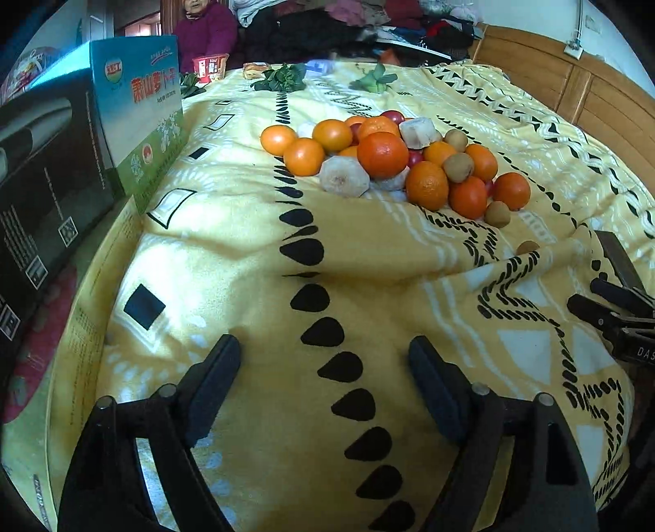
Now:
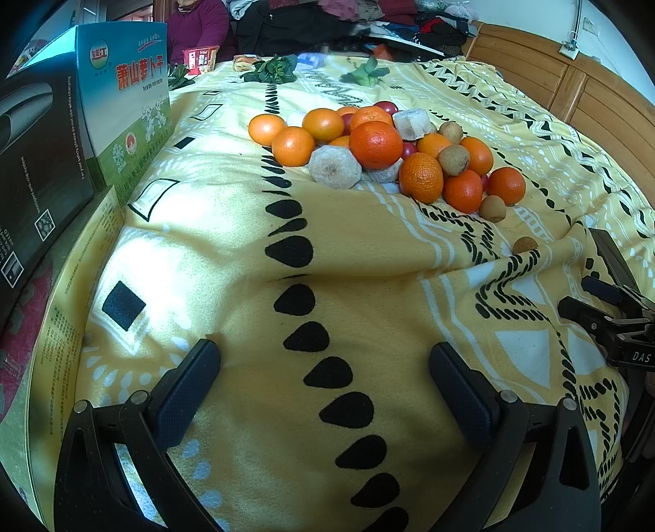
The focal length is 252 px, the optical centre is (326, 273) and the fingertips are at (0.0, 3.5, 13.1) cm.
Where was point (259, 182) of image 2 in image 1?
[273, 192]
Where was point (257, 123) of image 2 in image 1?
[268, 134]
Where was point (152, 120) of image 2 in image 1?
[166, 131]
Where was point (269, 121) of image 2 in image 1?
[280, 132]
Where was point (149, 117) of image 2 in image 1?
[163, 128]
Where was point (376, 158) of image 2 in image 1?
[383, 168]
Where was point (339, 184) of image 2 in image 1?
[348, 193]
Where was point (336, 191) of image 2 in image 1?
[345, 200]
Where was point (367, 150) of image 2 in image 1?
[374, 161]
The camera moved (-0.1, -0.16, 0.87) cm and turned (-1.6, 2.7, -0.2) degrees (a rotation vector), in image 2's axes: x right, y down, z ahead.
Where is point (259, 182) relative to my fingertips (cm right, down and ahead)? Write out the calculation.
Same point in image 1: (273, 192)
Lens distortion: small
With the camera's turn undone = (273, 192) rotated by (1.6, -2.7, 0.2) degrees = (260, 183)
Shift in x = 260 - 259 = 1 px, too small to triangulate
Estimated depth ≈ 14.1 cm
Right of the camera ≈ -4.0 cm
Down from the camera ≈ -5.5 cm
Offset = (right, down, depth) - fingertips = (-4.0, -5.5, 14.1) - (0.0, 3.5, 13.1) = (-4.0, -9.0, 1.0) cm
Would the fingertips close on that exact spot? no
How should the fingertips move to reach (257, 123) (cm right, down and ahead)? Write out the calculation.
Same point in image 1: (268, 134)
Lens distortion: too large to triangulate
Estimated depth ≈ 20.2 cm
Right of the camera ≈ -6.6 cm
Down from the camera ≈ -14.2 cm
Offset = (right, down, depth) - fingertips = (-6.6, -14.2, 20.2) - (0.0, 3.5, 13.1) = (-6.6, -17.7, 7.1) cm
Would the fingertips close on that exact spot? no
